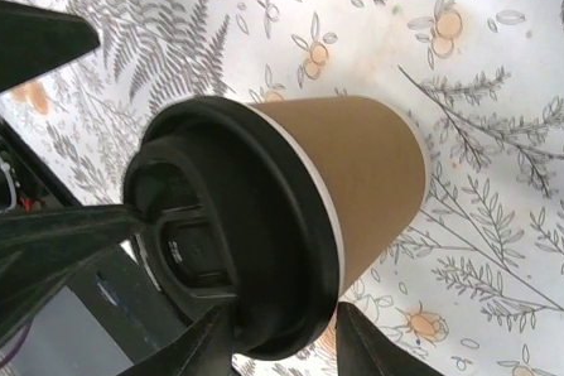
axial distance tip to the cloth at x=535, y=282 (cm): 3.7
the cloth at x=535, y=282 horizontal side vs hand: right
